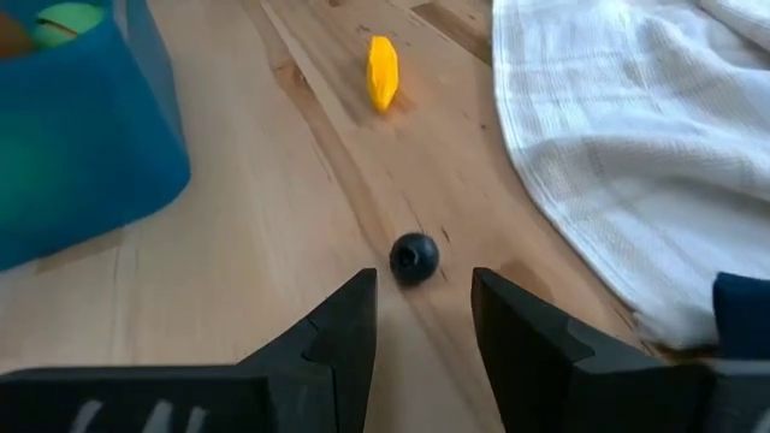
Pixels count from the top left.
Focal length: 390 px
Sliding the brown ball @ (19, 36) away from the small dark ball @ (415, 250)? Push it left or right, as the camera sees it?
left
If the brown ball @ (19, 36) were moved slightly leftward in the frame, would it get farther from the small dark ball @ (415, 250) in the image?
yes
A person stands in front of the camera, facing it. Which of their hands, left or right, is farther from the white checked cloth @ (632, 77)?
right
